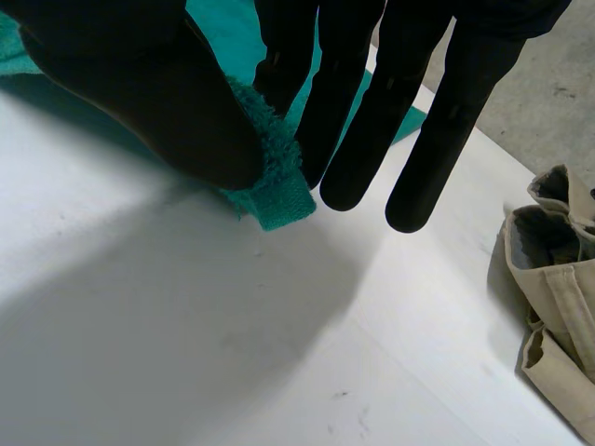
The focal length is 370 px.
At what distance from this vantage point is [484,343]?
19.8 cm

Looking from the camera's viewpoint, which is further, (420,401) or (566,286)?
(566,286)

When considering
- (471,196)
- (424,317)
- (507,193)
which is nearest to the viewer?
(424,317)

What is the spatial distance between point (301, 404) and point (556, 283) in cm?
15.6

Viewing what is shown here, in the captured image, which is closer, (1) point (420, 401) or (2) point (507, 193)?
(1) point (420, 401)

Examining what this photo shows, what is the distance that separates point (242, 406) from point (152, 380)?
0.028m

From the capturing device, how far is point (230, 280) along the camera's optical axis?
0.141m

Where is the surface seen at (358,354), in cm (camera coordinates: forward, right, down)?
(15.0, 2.5, 5.3)

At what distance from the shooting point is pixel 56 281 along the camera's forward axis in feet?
0.356

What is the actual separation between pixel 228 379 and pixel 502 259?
0.242m

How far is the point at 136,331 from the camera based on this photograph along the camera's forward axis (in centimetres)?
11.1

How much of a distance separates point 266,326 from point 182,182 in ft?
0.233

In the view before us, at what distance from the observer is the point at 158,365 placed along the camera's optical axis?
108 mm

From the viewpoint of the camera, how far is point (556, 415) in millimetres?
187

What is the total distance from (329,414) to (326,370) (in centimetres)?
1.6

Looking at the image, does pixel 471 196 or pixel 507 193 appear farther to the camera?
pixel 507 193

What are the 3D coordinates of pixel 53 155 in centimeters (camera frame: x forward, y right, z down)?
(13.7, -9.2, -2.5)

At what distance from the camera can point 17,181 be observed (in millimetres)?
123

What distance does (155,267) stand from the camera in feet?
0.421

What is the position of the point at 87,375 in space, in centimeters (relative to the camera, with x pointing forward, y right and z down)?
(9.7, -5.6, 4.1)

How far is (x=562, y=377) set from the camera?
18.1 cm

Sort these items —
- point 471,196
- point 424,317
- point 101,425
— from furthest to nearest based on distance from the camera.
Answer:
point 471,196, point 424,317, point 101,425

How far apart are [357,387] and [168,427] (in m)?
0.070
